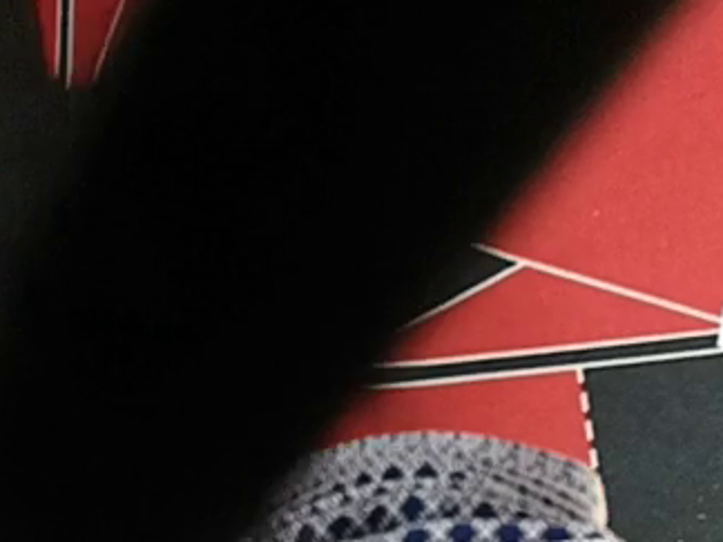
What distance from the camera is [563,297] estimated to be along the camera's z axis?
0.188 metres

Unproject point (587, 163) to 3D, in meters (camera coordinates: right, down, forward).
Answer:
(0.059, -0.029, 0.189)

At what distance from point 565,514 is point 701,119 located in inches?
5.88

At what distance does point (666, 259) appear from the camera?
0.183 metres

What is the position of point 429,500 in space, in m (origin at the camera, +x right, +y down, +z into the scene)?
(0.006, 0.022, 0.070)

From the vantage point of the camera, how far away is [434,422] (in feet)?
0.639

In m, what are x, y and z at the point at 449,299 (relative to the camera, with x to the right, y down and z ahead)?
(0.023, 0.008, 0.197)

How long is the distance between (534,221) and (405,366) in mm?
51

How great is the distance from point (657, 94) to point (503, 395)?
0.297ft

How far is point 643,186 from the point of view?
0.608ft

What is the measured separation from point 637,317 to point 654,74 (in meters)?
0.066

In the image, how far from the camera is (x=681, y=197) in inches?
7.19

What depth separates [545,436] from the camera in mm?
187

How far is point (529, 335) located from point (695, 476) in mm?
58

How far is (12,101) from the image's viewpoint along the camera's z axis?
2.88 inches

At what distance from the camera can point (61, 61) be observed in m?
0.231

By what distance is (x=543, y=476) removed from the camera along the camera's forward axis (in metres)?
0.076
